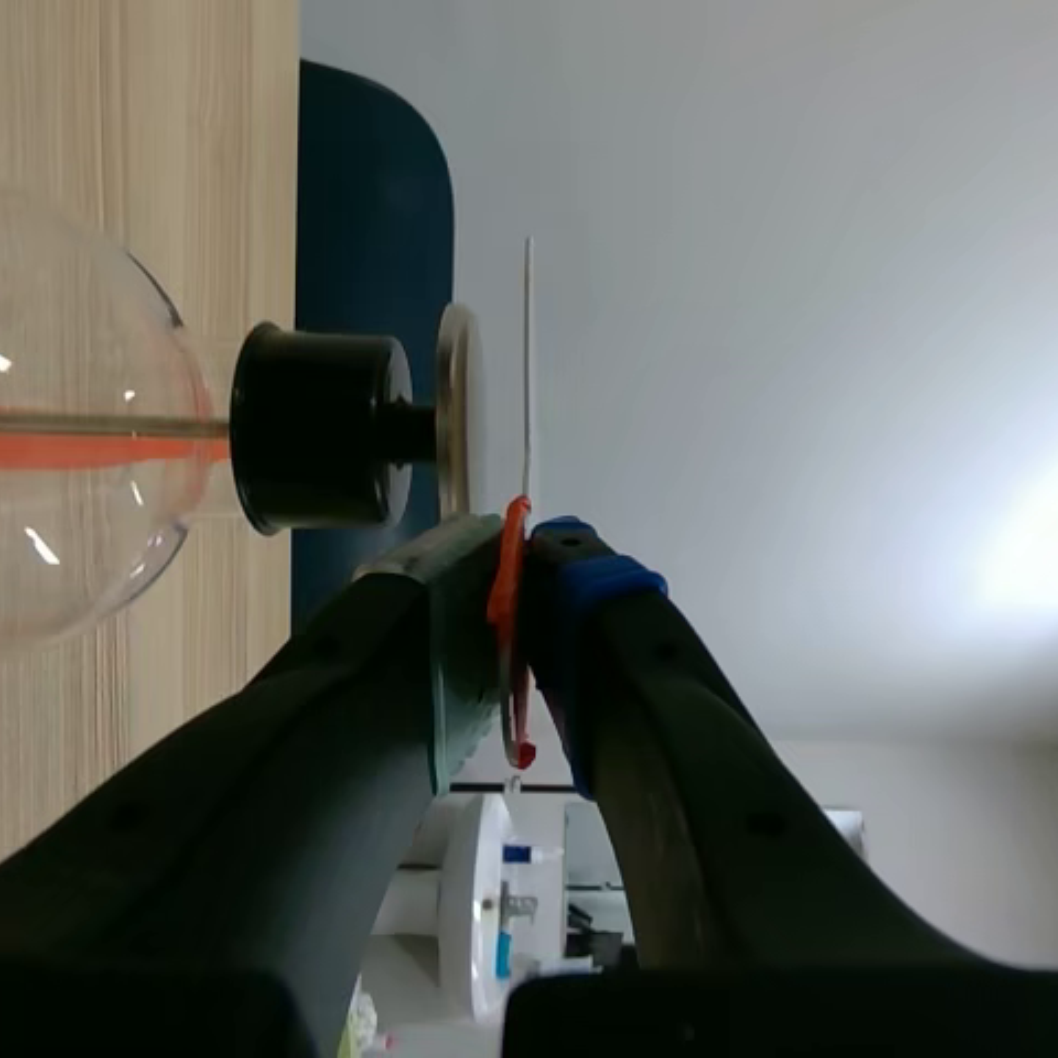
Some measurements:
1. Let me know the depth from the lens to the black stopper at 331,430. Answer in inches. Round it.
The camera is 6 inches from the black stopper at 331,430.
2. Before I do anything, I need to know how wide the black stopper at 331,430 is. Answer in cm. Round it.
It measures about 4 centimetres.
